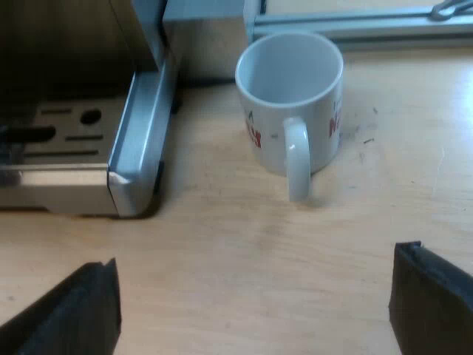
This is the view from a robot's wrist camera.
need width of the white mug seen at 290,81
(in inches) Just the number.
3.1
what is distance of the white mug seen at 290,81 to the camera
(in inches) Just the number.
15.8
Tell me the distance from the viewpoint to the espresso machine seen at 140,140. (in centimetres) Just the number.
38.3
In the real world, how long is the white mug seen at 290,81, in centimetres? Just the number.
11.9
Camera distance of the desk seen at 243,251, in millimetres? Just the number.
372
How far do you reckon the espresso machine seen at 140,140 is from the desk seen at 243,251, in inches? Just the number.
5.0
